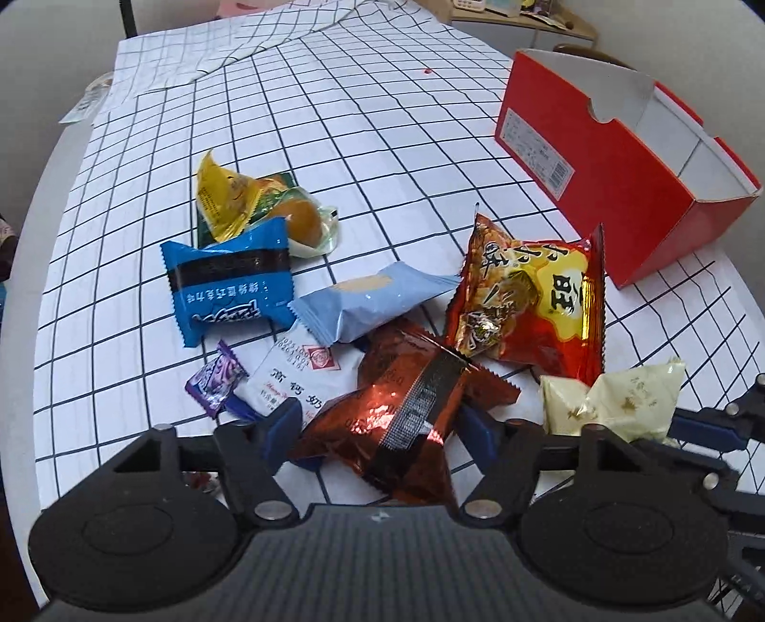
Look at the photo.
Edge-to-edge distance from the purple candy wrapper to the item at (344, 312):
42 mm
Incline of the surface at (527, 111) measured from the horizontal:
89°
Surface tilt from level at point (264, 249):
44°
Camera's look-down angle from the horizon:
60°
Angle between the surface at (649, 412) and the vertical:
53°
